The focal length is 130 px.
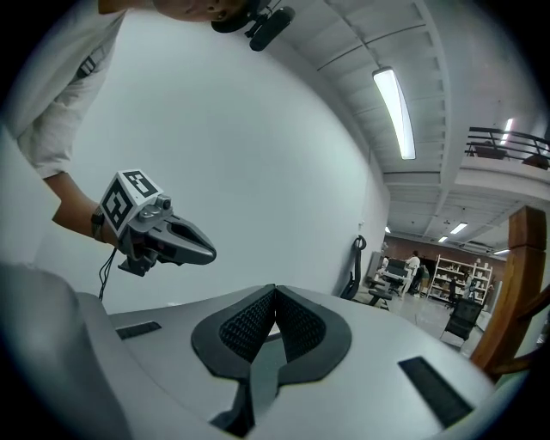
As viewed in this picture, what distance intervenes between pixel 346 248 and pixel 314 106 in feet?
4.92

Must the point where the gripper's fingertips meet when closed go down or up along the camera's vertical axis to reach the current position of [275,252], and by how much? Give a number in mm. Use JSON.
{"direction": "down", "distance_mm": 148}

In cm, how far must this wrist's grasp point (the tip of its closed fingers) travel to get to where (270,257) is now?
72.2

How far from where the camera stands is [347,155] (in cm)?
121.1

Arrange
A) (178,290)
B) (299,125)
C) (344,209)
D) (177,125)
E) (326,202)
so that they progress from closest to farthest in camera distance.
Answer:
(177,125) → (178,290) → (299,125) → (326,202) → (344,209)

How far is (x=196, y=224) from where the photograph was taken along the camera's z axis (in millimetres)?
545

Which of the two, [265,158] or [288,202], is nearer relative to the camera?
[265,158]

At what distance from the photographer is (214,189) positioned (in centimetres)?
57.2

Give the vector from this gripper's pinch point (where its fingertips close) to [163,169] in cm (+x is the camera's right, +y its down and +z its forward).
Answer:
(-47.5, -27.4, 32.5)

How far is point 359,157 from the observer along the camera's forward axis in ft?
4.58

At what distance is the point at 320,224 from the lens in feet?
3.47

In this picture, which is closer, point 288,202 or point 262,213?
point 262,213

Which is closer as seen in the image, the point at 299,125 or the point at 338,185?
the point at 299,125

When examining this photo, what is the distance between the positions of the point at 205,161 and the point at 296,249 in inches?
30.94

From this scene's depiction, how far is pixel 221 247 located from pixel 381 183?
2962 millimetres

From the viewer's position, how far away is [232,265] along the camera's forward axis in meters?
0.67

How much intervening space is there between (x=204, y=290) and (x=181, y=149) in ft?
2.29

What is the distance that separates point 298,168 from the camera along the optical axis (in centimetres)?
84.3

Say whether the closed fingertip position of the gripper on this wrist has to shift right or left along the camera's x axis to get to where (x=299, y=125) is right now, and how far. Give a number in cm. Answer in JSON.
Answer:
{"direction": "right", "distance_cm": 17.3}

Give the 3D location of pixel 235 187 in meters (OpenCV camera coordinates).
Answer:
(-0.208, -0.169, 0.628)

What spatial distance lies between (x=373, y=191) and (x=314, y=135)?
1.58 metres

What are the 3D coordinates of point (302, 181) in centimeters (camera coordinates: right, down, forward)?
(18.8, -27.8, 88.1)

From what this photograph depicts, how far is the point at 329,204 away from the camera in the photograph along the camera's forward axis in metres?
1.10

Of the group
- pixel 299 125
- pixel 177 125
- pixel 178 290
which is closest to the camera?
pixel 177 125

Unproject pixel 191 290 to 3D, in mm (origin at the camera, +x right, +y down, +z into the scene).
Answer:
(-439, 361, 553)

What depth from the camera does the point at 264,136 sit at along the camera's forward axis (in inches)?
26.40

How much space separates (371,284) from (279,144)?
6.574 feet
